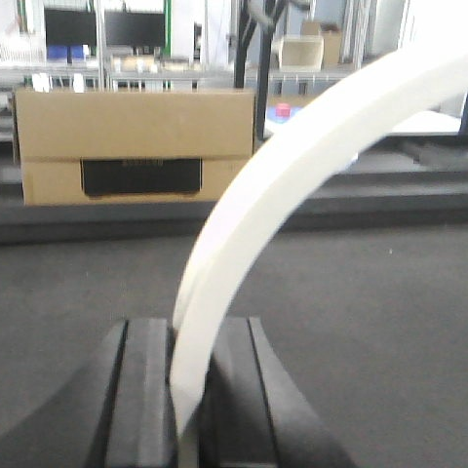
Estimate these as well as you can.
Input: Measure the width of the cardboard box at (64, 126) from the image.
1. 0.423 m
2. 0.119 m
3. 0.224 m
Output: 2
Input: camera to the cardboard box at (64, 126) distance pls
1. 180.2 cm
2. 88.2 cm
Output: 2
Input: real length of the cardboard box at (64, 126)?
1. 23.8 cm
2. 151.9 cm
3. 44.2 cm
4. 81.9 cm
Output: 3
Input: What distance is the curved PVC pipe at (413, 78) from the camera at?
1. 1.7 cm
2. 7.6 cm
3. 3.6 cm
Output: 2
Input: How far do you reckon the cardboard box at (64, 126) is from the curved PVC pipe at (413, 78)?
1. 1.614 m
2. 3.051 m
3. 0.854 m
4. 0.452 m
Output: 3
